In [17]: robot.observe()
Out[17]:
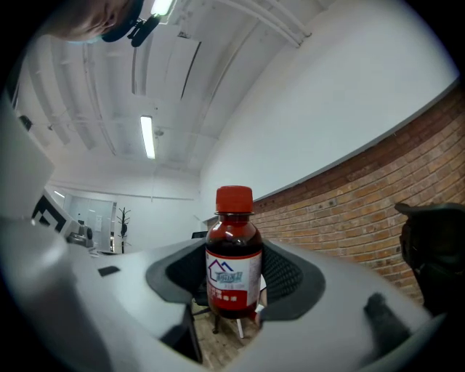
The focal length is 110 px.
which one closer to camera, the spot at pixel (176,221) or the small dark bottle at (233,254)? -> Should be the small dark bottle at (233,254).
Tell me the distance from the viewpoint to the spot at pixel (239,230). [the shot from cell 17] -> The depth is 3.0 in.
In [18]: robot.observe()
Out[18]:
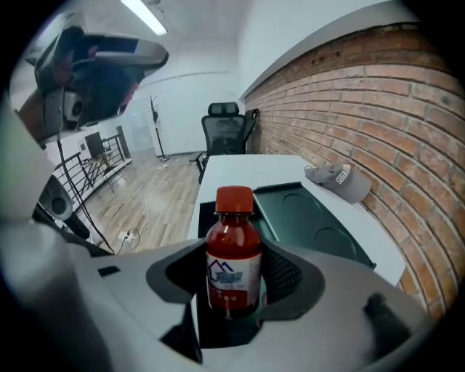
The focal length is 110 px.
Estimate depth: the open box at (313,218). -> The open box at (313,218) sits about 6.9 in away.
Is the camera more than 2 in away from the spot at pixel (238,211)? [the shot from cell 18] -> Yes.
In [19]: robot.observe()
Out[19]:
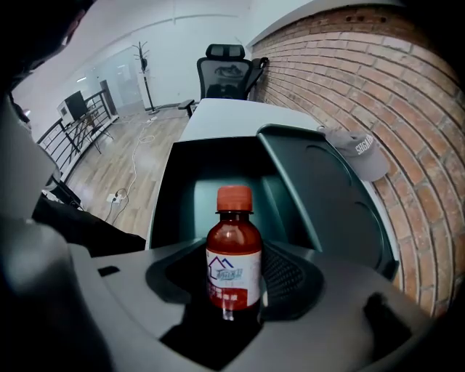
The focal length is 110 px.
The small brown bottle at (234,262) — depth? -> It's roughly 2.6 in from the lens.
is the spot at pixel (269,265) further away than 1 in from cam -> Yes.
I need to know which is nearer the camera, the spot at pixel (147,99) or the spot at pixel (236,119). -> It looks like the spot at pixel (236,119) is nearer.
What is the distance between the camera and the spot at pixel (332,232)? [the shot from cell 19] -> Estimated at 2.8 in.
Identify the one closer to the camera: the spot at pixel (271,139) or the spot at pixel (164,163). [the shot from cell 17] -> The spot at pixel (271,139) is the nearer one.
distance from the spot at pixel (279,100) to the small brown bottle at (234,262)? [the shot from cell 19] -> I'd say 47.2 in.
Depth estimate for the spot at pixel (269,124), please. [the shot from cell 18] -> Depth: 44.2 in.
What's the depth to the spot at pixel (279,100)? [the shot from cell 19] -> Its depth is about 32.3 in.
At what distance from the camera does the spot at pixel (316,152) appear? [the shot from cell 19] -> Roughly 5.1 in from the viewpoint.
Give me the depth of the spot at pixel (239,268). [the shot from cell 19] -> The depth is 2.6 in.
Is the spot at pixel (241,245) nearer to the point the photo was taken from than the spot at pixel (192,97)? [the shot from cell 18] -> Yes.
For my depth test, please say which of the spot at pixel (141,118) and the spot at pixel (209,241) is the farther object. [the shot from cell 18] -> The spot at pixel (141,118) is the farther one.
